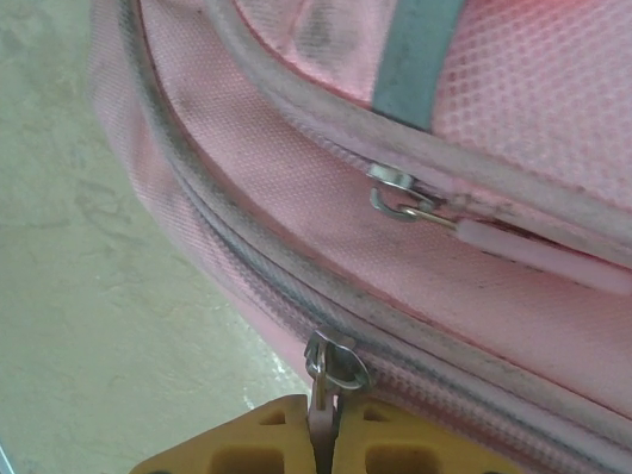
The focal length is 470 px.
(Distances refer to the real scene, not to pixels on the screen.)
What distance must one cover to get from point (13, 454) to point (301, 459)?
10.44 inches

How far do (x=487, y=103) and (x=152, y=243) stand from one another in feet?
0.60

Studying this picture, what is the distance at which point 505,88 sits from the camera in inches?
3.20

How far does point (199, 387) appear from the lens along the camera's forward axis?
21.5 cm

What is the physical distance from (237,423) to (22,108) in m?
0.26

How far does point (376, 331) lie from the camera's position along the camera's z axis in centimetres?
9.0

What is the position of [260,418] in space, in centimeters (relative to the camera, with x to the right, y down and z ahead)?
(-0.9, 3.1, 7.9)

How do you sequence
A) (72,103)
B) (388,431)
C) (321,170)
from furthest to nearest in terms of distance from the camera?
(72,103), (321,170), (388,431)

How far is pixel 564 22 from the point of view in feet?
0.26

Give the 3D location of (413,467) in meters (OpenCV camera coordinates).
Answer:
(0.015, 0.036, 0.071)

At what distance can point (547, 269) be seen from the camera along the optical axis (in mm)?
84

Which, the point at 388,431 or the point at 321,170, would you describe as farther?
the point at 321,170

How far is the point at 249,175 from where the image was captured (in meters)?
0.10

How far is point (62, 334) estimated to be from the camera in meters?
0.25

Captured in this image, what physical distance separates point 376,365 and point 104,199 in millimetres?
195

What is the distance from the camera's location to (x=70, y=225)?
0.807 ft

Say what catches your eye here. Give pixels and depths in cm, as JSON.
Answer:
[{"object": "metal zipper slider", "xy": [338, 365], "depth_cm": 9.0}]
